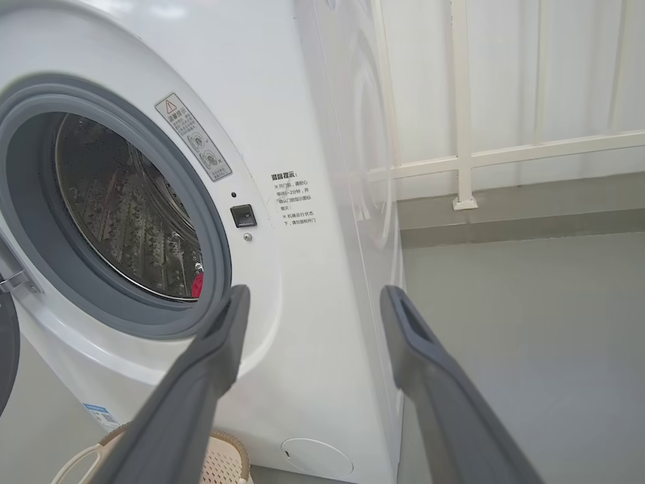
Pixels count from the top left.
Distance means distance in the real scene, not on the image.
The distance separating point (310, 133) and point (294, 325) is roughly 19 cm.
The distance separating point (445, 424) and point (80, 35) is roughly 35 cm.
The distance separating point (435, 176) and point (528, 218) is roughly 28 cm.
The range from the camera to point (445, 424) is 6 cm.
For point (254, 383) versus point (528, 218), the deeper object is point (528, 218).
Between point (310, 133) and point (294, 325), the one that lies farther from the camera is point (294, 325).
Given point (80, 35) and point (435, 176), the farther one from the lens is point (435, 176).
